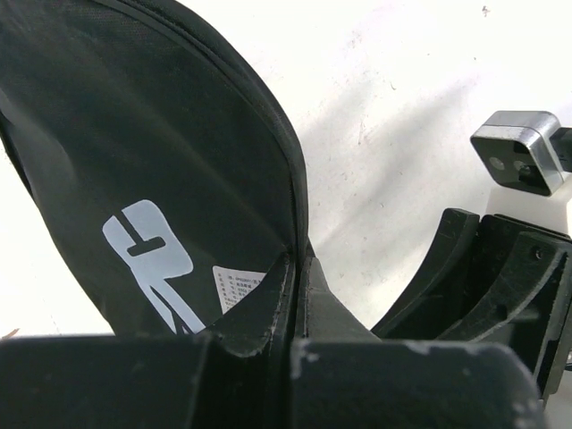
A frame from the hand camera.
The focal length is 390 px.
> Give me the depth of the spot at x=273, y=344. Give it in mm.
about 71 mm
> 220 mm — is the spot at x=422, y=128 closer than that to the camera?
no
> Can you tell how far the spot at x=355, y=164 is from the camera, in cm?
about 37.6 cm
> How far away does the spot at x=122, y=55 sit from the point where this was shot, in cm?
about 14.1 cm
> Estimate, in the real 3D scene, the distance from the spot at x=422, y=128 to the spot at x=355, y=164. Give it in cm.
about 8.8 cm
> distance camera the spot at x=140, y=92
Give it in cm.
about 14.6 cm
